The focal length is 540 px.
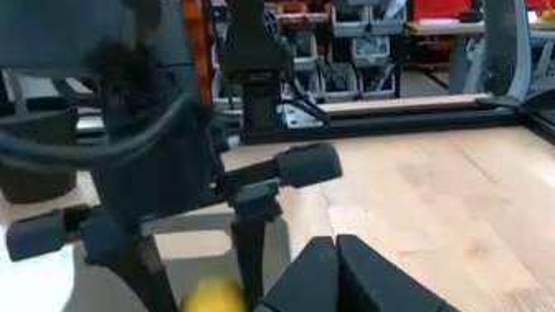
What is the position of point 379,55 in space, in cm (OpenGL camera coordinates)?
(41.2, 40.8, -216.7)

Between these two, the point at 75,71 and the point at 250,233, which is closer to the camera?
the point at 75,71

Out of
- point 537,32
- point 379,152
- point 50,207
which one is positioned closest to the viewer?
point 50,207

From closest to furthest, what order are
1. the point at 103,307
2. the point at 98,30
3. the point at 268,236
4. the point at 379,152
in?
1. the point at 98,30
2. the point at 268,236
3. the point at 103,307
4. the point at 379,152

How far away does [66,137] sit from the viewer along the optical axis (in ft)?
1.84

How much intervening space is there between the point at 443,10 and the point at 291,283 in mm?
2325

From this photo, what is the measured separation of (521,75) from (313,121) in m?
1.20

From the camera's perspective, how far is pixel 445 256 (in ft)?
1.39

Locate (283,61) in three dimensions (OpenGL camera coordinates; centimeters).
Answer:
(0.7, 12.4, -70.3)

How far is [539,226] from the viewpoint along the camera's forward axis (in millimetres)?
458

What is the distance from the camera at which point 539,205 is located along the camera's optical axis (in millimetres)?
498

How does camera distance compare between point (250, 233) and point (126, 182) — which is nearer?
point (126, 182)

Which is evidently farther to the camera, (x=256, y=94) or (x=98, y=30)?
(x=256, y=94)

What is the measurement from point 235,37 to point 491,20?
4.529 ft

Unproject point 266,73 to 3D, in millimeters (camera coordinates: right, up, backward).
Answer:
(-14, 109, -707)

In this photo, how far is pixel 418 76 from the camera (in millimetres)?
3503

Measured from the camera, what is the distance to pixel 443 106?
76.5cm

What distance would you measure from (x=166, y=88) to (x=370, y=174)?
367 millimetres

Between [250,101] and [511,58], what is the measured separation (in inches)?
49.74

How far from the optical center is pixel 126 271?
0.29 m

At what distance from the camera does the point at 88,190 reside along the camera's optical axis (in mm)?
589

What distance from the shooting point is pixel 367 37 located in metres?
2.12

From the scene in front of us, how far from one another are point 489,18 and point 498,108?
1.20 m
